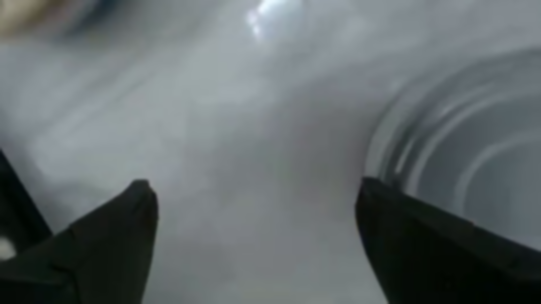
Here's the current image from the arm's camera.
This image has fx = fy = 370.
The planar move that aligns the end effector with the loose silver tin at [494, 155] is 86 millimetres to the right and 4 millimetres up.
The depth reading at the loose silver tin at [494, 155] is 130 millimetres.
